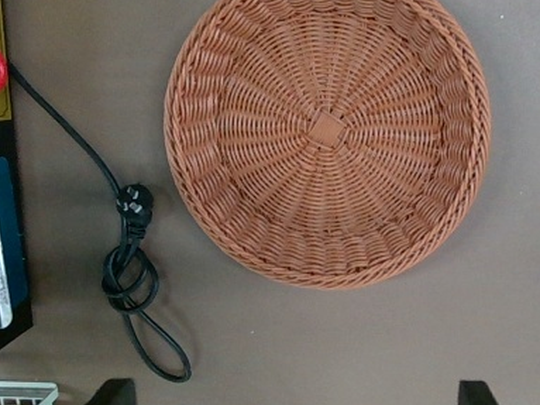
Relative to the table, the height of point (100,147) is 0mm.
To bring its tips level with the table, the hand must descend 394mm.
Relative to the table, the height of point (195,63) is 44mm.
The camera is 539mm above the table.
